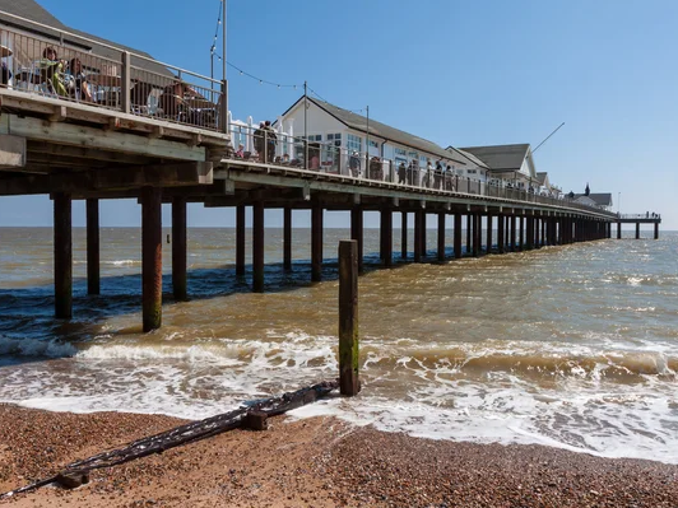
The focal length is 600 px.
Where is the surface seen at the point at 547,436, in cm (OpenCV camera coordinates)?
(249, 218, 730)

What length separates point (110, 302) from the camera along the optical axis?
18826 millimetres

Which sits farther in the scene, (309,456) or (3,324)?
(3,324)

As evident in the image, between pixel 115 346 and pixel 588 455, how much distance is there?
8.64 metres

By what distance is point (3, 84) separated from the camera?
26.6ft

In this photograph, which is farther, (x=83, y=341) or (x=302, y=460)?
(x=83, y=341)

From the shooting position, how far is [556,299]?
2085 centimetres

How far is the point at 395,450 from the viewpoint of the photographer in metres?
6.55

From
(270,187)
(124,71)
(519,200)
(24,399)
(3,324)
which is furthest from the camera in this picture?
(519,200)

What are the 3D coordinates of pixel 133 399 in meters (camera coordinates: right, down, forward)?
(-2.89, 2.04, 8.40)

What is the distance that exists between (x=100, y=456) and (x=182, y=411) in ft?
6.34

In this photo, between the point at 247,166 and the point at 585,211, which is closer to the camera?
the point at 247,166

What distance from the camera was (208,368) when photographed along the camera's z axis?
10.4 meters

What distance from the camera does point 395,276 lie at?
27379 mm

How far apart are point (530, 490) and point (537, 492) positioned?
55 millimetres

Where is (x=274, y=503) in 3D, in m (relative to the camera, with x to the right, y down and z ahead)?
(-0.56, 2.15, 5.20)

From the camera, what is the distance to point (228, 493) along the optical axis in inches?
211

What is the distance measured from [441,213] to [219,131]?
27390mm

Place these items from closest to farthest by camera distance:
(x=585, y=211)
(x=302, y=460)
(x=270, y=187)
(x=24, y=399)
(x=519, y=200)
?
(x=302, y=460)
(x=24, y=399)
(x=270, y=187)
(x=519, y=200)
(x=585, y=211)

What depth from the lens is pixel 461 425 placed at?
7.60 metres

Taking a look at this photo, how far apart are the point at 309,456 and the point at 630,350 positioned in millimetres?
8712

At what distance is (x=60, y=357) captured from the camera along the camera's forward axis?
440 inches

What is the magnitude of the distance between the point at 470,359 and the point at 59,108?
321 inches
